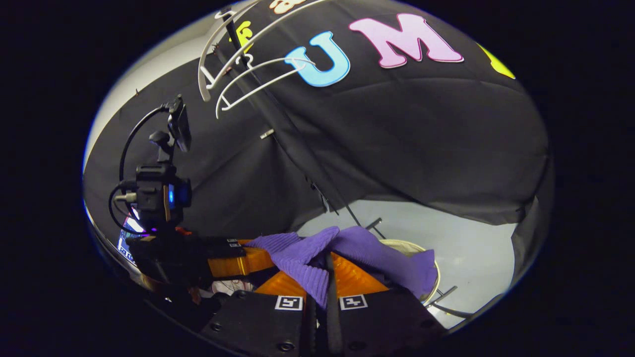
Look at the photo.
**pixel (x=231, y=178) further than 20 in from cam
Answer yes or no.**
Yes.

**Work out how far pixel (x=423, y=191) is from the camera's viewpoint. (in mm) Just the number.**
754

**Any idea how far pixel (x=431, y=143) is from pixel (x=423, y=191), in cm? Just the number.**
36.1

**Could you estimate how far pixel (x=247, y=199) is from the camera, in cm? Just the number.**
108.4

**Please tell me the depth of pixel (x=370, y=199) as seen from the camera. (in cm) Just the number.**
115.9

